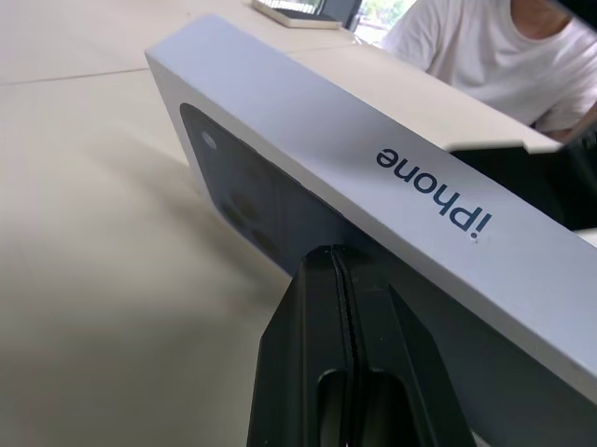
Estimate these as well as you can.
Between the spot at pixel <476, 43> and the lid at <393, 168>, the distance is 886 mm.
Between the spot at pixel <476, 43> and the spot at pixel <381, 316>, the one that comes first in depth is the spot at pixel <381, 316>.
Of the spot at pixel <572, 387> and the spot at pixel <324, 98>, the shallower in depth is the spot at pixel <572, 387>.
